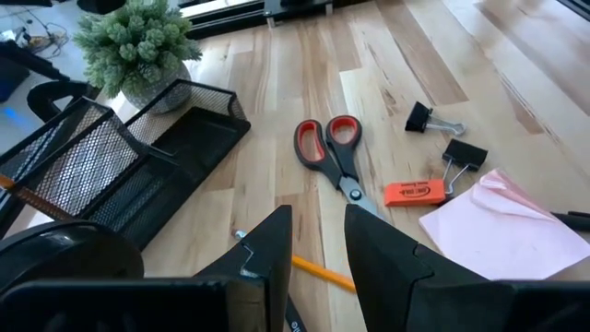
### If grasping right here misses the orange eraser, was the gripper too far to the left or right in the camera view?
left

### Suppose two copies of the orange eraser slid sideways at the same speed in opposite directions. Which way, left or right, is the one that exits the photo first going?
right

